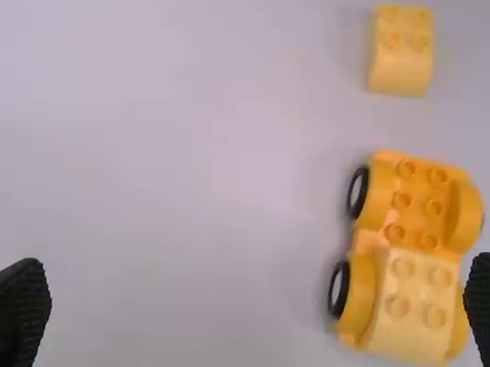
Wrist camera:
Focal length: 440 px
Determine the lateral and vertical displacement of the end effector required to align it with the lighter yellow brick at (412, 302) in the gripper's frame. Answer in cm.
Right: 6.6 cm; down: 7.8 cm
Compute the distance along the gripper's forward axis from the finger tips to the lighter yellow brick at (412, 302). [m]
~0.062 m
